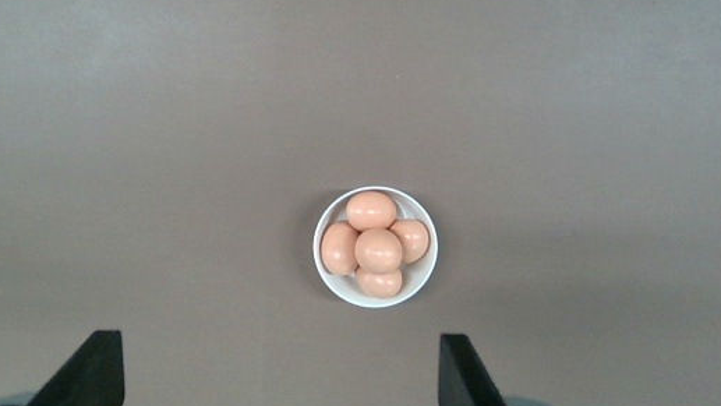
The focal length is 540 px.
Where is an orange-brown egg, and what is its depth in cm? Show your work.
Location: (412, 233)
Opposite edges: (404, 219), (420, 256)
Span in pixels = sqrt((420 - 404)^2 + (256 - 219)^2) = 40 px
True span: about 3.8 cm
Depth = focal length * true span / span in pixels = 540 * 3.8 / 40 = 51.3 cm
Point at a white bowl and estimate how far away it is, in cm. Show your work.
Location: (416, 272)
Opposite edges: (331, 203), (417, 289)
Span in pixels = sqrt((417 - 331)^2 + (289 - 203)^2) = 122 px
True span: about 11.8 cm
Depth = focal length * true span / span in pixels = 540 * 11.8 / 122 = 52.2 cm
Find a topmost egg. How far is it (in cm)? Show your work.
Location: (368, 208)
Opposite edges: (346, 213), (394, 207)
Span in pixels = sqrt((394 - 346)^2 + (213 - 207)^2) = 48 px
True span: about 4.7 cm
Depth = focal length * true span / span in pixels = 540 * 4.7 / 48 = 52.9 cm
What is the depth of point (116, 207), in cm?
56.8
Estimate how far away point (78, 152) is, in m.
0.565
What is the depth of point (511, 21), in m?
0.542
